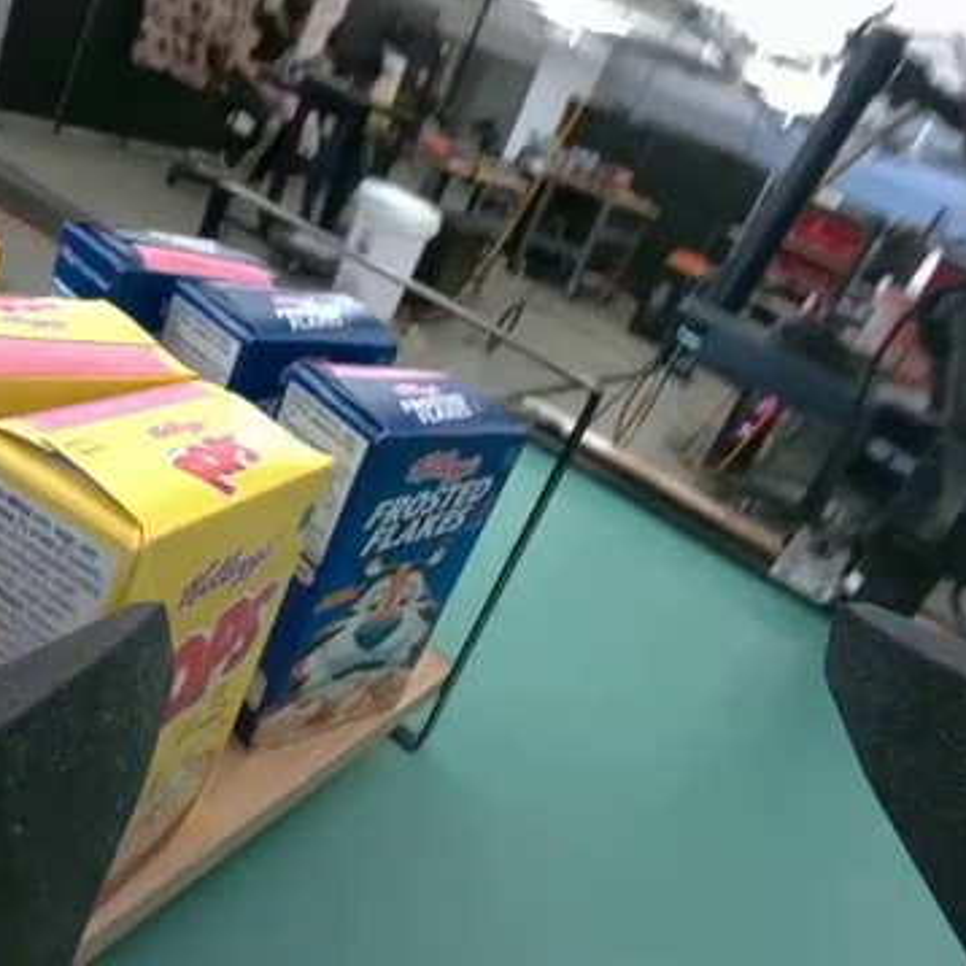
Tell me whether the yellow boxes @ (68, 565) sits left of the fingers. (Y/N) Y.
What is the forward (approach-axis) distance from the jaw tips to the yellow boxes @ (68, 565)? 41 mm.
